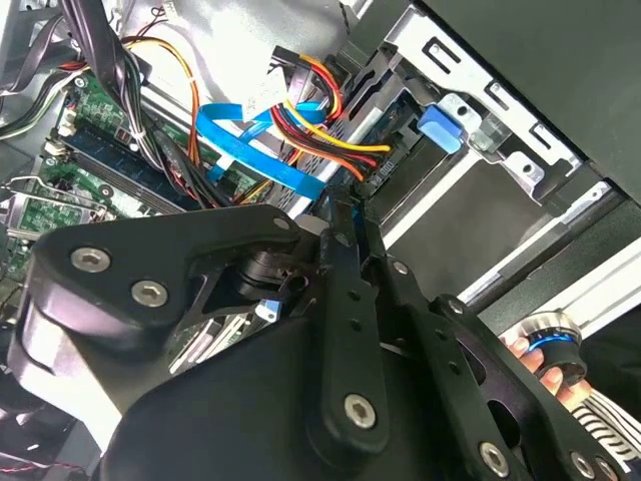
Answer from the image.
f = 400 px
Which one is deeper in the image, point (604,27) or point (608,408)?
point (608,408)
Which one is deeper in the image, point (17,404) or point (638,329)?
point (638,329)
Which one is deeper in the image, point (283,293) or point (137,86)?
point (137,86)
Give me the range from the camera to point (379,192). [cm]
16.4
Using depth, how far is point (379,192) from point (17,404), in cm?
33.1
